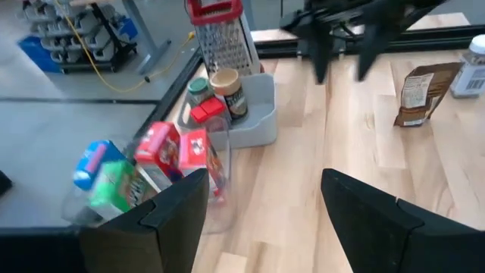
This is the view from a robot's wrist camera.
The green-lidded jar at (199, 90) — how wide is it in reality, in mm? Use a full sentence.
Width-wise, the green-lidded jar at (199, 90) comes in at 40 millimetres.
